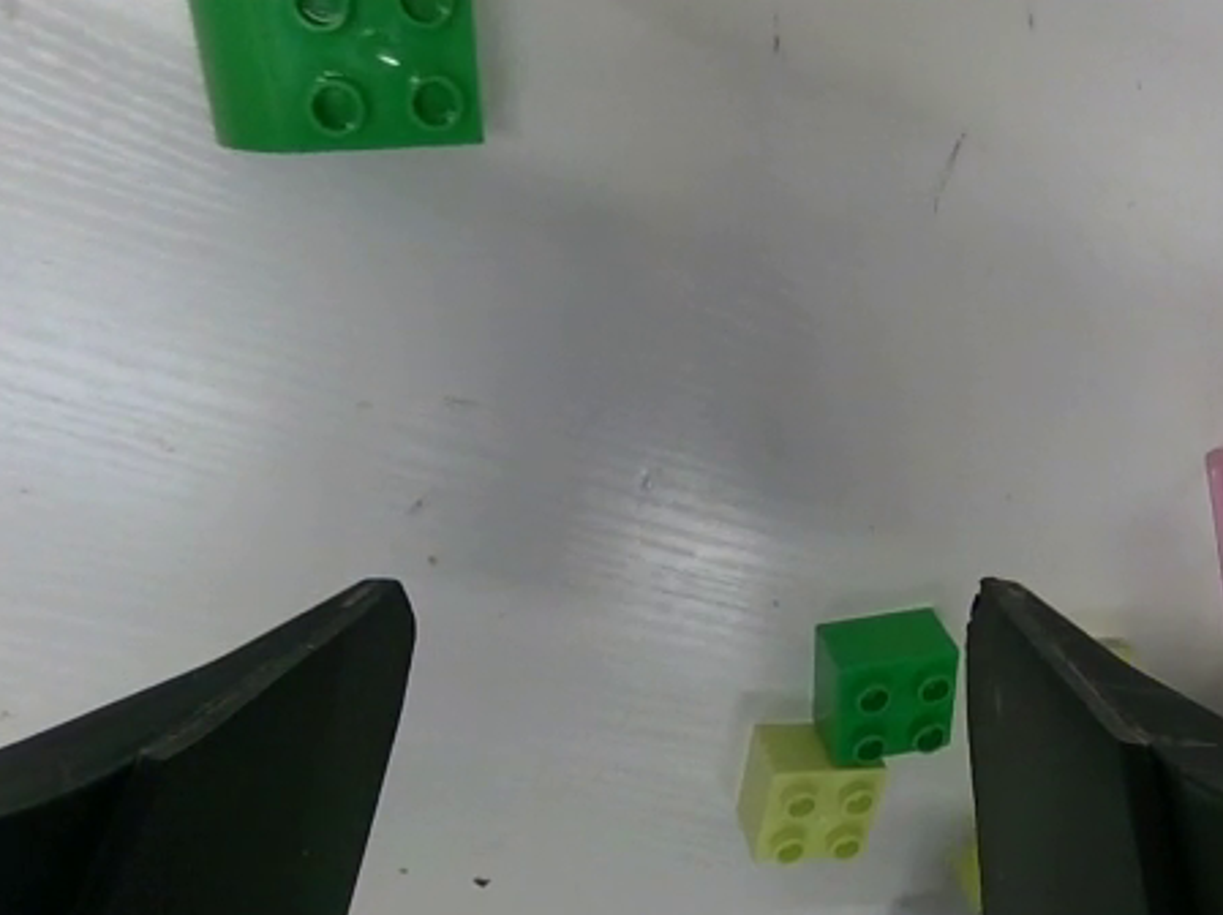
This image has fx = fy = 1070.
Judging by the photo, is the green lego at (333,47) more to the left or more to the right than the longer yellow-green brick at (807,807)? Left.
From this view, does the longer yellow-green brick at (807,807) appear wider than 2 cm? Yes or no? Yes.
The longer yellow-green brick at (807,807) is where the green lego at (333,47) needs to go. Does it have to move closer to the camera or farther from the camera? Farther.
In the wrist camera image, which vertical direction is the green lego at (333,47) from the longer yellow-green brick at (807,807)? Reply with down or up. Up.
